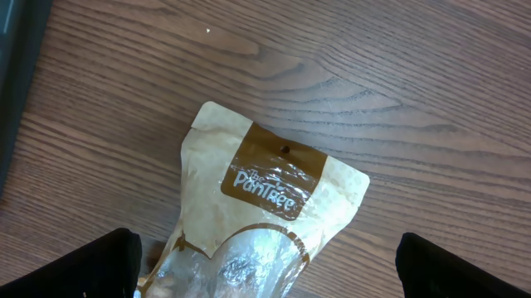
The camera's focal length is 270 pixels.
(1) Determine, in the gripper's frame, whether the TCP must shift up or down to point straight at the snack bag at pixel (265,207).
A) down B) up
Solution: A)
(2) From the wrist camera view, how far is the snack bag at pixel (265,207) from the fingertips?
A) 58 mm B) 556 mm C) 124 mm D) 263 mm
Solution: C)
